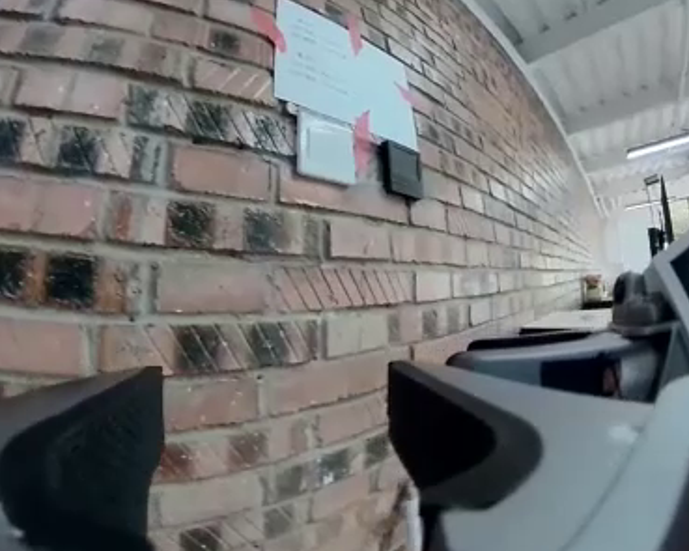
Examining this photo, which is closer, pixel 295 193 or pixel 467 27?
pixel 295 193

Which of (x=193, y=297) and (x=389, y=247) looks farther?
(x=389, y=247)

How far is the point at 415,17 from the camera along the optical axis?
0.575 m

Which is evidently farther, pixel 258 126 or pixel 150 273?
pixel 258 126

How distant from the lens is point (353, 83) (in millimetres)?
394

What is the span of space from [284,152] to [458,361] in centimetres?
27.7

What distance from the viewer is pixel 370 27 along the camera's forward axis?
17.48 inches

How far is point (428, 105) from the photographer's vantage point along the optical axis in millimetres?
541

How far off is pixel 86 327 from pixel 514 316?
0.911 metres

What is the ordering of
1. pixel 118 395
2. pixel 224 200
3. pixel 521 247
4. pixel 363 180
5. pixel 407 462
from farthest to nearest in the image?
pixel 521 247
pixel 363 180
pixel 224 200
pixel 407 462
pixel 118 395

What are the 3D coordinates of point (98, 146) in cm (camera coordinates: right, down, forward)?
(-22.1, -11.3, 17.5)

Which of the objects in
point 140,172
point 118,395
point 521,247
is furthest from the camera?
point 521,247

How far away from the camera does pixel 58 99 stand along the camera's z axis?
143 millimetres

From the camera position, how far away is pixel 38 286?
0.490 feet

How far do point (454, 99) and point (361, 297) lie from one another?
0.586 m

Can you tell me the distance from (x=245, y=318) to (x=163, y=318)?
8.2 centimetres

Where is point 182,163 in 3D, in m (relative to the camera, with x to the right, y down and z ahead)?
(-0.157, -0.109, 0.230)

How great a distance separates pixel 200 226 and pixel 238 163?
8.3 centimetres

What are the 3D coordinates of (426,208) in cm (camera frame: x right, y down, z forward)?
(14.7, -11.5, 49.6)

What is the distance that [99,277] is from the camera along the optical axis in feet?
0.607

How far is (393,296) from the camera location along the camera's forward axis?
426mm

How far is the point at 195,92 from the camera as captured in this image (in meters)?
0.235

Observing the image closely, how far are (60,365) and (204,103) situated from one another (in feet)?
0.980
